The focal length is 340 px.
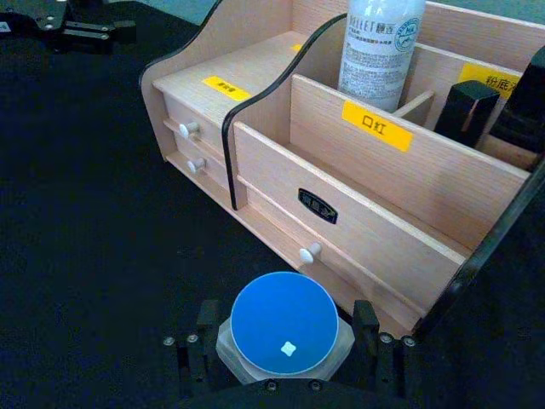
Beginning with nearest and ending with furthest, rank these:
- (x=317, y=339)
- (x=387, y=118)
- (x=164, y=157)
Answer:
(x=317, y=339) → (x=387, y=118) → (x=164, y=157)

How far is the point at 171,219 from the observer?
287 mm

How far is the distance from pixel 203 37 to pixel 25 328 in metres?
0.266

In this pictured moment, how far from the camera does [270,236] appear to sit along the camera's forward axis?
0.866ft

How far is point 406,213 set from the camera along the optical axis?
227 mm

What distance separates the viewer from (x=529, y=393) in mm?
189

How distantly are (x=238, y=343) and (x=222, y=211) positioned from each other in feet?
0.489

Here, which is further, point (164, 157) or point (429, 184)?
point (164, 157)

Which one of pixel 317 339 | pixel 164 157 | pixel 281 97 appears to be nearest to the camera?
pixel 317 339

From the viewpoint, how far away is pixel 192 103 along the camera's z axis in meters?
0.258

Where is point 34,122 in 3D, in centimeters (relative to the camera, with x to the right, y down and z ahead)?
(-28.1, -9.9, 39.7)

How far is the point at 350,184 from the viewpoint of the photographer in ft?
0.811

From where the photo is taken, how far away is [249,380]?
174mm

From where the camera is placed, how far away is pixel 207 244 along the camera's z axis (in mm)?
267

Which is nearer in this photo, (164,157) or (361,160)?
(361,160)

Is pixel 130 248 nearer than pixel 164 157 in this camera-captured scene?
Yes

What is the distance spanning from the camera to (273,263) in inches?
10.05

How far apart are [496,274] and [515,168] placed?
0.365ft

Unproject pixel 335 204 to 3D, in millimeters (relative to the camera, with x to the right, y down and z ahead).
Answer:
(37, 0, 187)

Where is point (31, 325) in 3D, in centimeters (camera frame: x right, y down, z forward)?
(-16.1, 8.2, 22.4)

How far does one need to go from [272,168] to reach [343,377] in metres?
0.135

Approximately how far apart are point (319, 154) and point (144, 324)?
6.91 inches

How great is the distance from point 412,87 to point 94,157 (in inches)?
12.16
